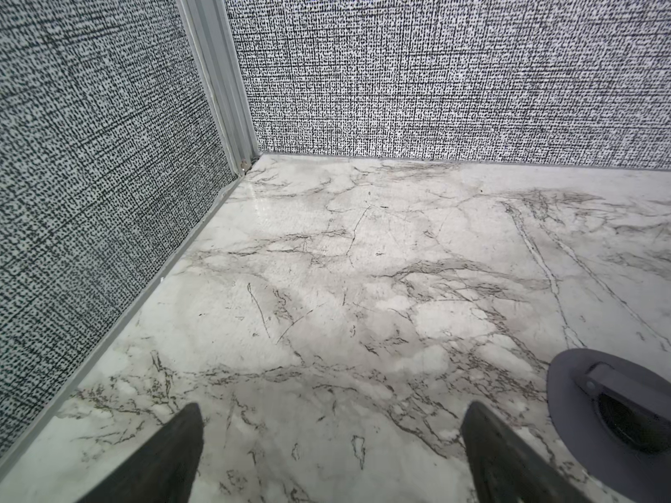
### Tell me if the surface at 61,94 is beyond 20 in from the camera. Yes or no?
No.

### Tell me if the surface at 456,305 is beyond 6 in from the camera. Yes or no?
Yes.

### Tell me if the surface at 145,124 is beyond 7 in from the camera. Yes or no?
Yes.

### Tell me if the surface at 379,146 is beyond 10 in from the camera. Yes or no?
Yes.

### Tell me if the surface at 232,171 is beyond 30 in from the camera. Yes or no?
No.

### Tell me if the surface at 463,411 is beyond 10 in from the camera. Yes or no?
No.

